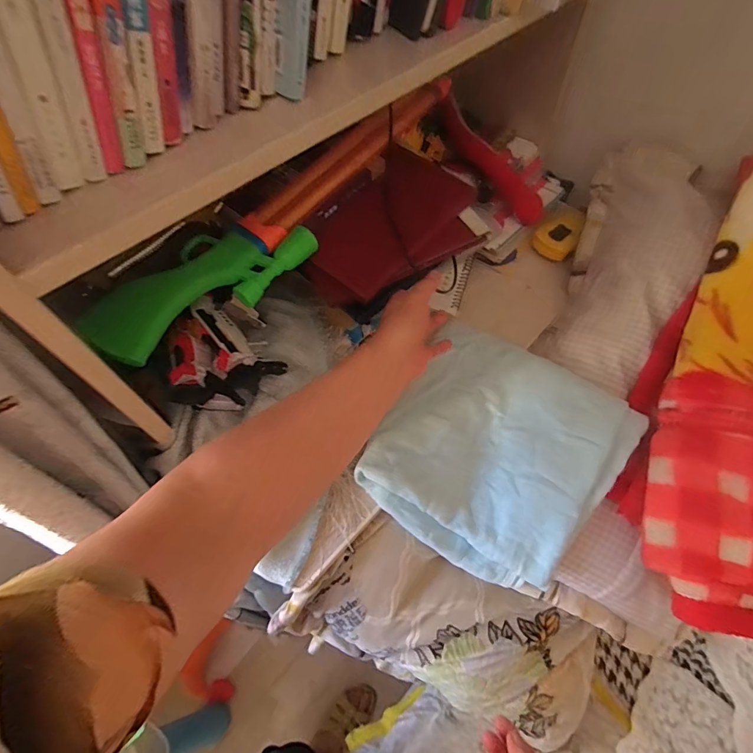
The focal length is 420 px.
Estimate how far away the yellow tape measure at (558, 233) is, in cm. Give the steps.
Opposite edges: (568, 205), (546, 259)
Physical size ≈ 10.5 cm
Size in pixels = √((568 − 546)² + (259 − 205)²) = 58 px
Distance from the camera = focal length × physical size ÷ size in pixels = 420 × 10.5 ÷ 58 = 76.0 cm
